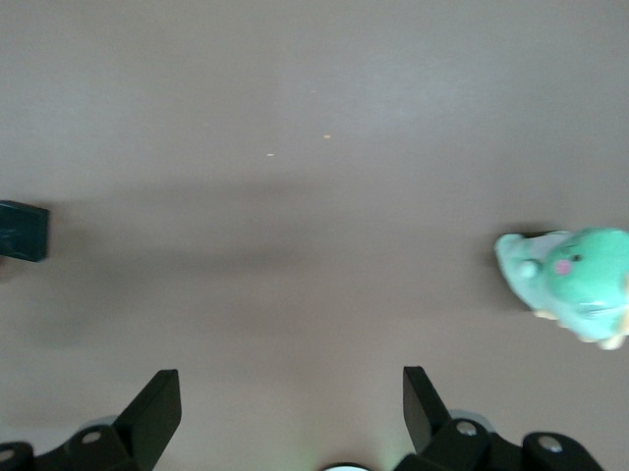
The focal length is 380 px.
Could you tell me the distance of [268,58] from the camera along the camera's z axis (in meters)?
0.50

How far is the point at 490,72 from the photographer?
490mm

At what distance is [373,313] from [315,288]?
0.321 ft

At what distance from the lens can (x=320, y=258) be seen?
56.8 centimetres

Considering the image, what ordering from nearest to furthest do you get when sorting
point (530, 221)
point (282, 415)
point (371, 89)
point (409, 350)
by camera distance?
point (371, 89) → point (530, 221) → point (409, 350) → point (282, 415)

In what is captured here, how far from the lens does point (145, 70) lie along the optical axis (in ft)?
1.67

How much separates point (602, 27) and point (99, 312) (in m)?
0.82

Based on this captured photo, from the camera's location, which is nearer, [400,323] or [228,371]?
[400,323]

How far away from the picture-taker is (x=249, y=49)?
49.7cm

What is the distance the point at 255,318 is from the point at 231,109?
0.31 meters

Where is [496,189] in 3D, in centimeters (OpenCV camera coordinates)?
(25.1, -6.6, 52.9)

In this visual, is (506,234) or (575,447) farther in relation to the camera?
(506,234)

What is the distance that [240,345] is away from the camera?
613 millimetres

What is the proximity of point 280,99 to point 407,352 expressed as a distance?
42.6cm

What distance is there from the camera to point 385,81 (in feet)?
1.64

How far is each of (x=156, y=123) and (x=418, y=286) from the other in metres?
0.45

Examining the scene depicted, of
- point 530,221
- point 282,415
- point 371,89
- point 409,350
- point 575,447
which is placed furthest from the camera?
point 282,415

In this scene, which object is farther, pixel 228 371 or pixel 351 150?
pixel 228 371

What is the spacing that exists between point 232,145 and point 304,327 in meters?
0.30

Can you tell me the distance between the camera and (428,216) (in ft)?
1.78

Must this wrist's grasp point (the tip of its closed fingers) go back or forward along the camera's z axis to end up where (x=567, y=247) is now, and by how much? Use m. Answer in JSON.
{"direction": "forward", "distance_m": 0.250}

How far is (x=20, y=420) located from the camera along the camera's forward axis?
2.205 feet

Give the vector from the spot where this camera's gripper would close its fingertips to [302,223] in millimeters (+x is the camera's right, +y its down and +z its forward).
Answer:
(-11, -80, 391)

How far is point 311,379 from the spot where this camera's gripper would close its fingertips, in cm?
49.2

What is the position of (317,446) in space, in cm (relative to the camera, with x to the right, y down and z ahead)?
(0.2, 36.7, 65.9)

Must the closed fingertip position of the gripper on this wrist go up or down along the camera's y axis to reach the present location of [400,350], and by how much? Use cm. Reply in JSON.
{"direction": "down", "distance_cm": 12.1}

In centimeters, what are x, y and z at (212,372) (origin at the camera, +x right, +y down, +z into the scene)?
(-17.3, 22.5, 62.9)
